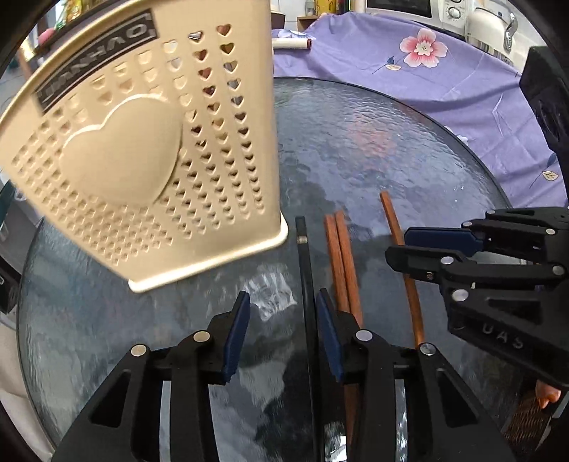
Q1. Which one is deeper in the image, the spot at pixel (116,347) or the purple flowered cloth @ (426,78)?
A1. The purple flowered cloth @ (426,78) is deeper.

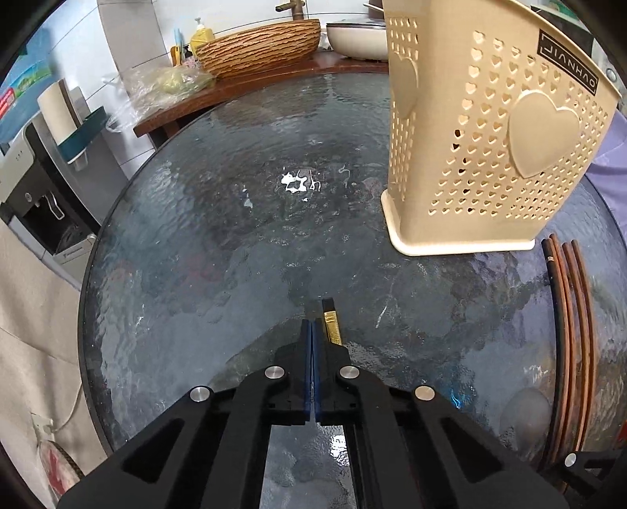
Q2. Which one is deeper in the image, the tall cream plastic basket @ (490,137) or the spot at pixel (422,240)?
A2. The spot at pixel (422,240) is deeper.

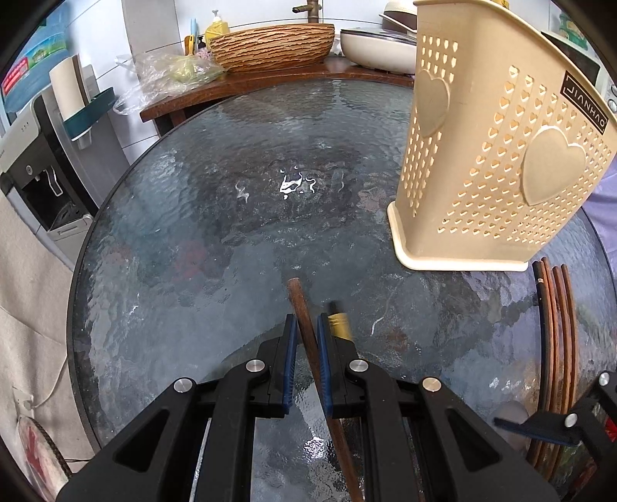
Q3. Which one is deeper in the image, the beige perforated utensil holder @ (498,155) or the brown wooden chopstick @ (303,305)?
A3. The brown wooden chopstick is deeper.

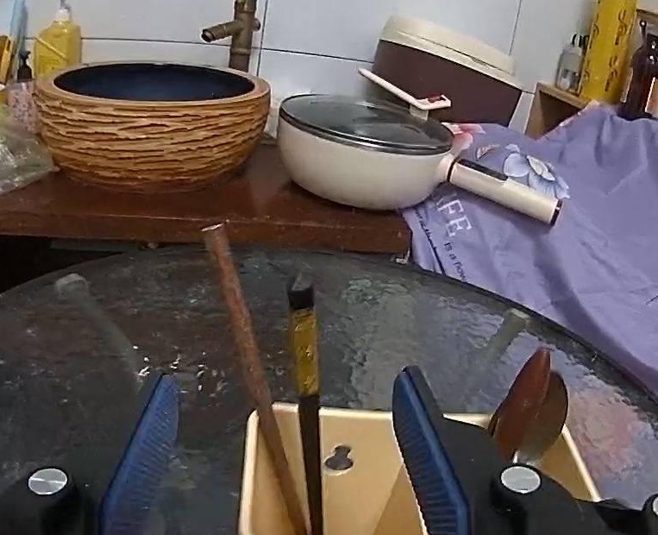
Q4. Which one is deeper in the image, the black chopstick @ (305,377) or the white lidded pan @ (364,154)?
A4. The white lidded pan is deeper.

